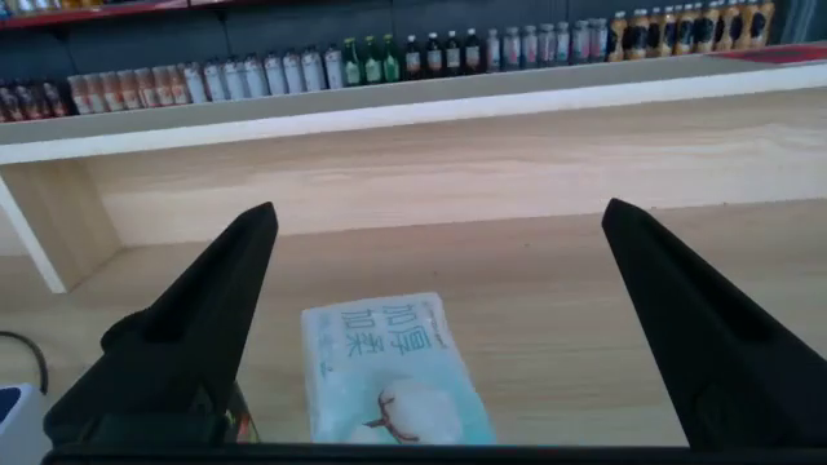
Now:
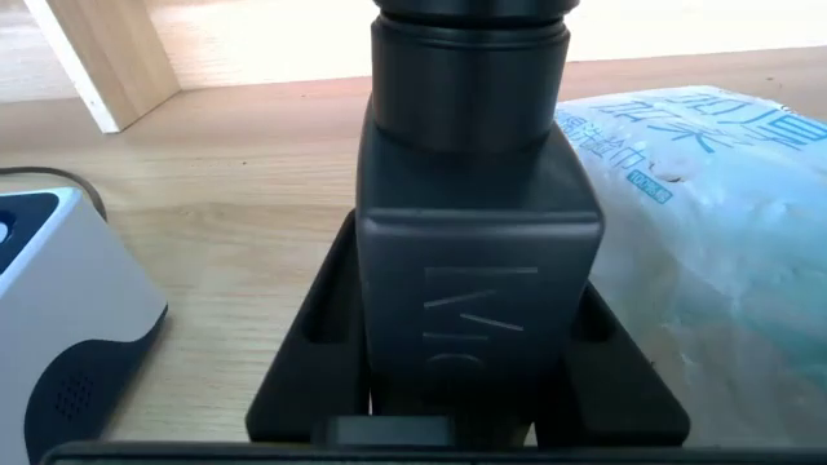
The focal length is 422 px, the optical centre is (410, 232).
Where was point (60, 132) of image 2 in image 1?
[16, 291]
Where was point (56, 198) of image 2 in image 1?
[19, 392]
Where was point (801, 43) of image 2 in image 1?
[561, 209]
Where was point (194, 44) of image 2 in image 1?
[134, 216]
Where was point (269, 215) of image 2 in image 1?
hidden
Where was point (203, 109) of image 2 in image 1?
[137, 267]
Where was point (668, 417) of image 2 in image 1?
on the gripper
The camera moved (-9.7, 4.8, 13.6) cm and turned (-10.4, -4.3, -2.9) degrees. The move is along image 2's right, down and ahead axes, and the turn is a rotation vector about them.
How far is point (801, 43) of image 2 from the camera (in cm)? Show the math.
In image 1: (561, 209)
Lens distortion: small
Without the rotation = (561, 209) rotated by (10.4, 4.3, 2.9) degrees = (605, 138)
Disparity in x = 605 - 801 = -196 px
Pixels from centre = 605 - 410 = 195 px
Depth = (focal length * move right - pixels from centre * move ahead) / disparity = (422 * (-9.7) - 195 * 13.6) / (-196) = (-4093.4 - 2652) / (-196) = -6745.4 / (-196) = 34.4 cm
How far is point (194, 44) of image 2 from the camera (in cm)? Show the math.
In image 1: (134, 216)
Lens distortion: small
Without the rotation = (134, 216) rotated by (10.4, 4.3, 2.9) degrees = (174, 127)
Disparity in y = 127 - 44 = 83 px
Pixels from centre = 127 - 232 = -105 px
Depth = (focal length * move down - pixels from centre * move ahead) / disparity = (422 * 4.8 - (-105) * 13.6) / 83 = (2025.6 - (-1428)) / 83 = 3453.6 / 83 = 41.6 cm
